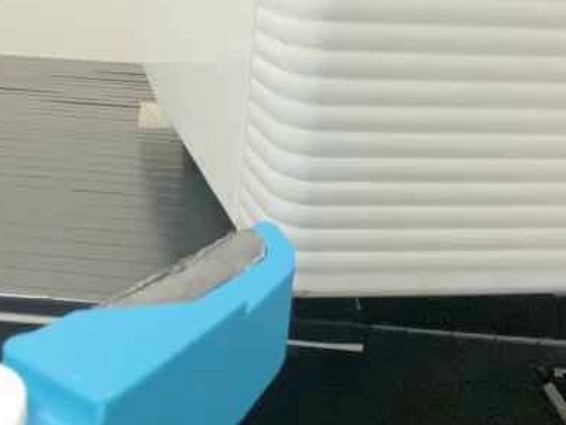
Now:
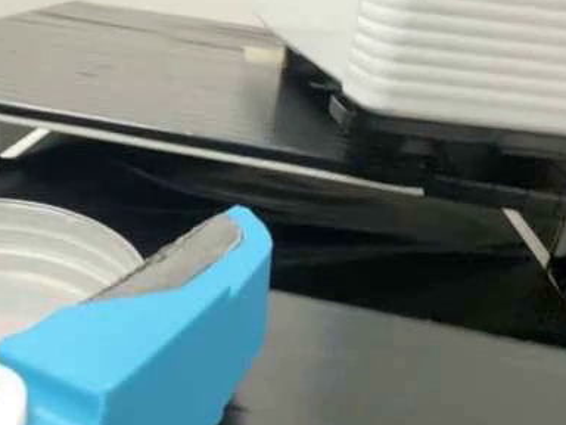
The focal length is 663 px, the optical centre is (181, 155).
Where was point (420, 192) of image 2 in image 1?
[360, 349]
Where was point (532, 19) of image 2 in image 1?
[492, 150]
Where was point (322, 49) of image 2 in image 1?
[210, 160]
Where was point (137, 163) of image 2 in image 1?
hidden
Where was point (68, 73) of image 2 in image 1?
out of view
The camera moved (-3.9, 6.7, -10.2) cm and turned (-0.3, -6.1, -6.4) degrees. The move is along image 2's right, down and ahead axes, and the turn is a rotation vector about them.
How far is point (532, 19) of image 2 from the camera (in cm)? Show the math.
Same point in image 1: (492, 150)
Lens distortion: small
Without the rotation = (492, 150) rotated by (0.3, 6.1, 6.4) degrees = (582, 187)
Parallax in y = 187 - 19 = 168 px
Pixels from centre = 187 - 155 = 32 px
Depth = (focal length * move down - pixels from centre * move ahead) / parallax = (663 * 6.7 - 32 * (-10.2)) / 168 = (4442.1 - (-326.4)) / 168 = 4768.5 / 168 = 28.4 cm
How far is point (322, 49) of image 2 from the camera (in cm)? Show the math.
Same point in image 1: (210, 160)
Lens distortion: small
Without the rotation = (210, 160) rotated by (0.3, 6.1, 6.4) degrees = (281, 164)
Parallax in y = 164 - 49 = 115 px
Pixels from centre = 164 - 155 = 9 px
Depth = (focal length * move down - pixels from centre * move ahead) / parallax = (663 * 6.7 - 9 * (-10.2)) / 115 = (4442.1 - (-91.8)) / 115 = 4533.9 / 115 = 39.4 cm
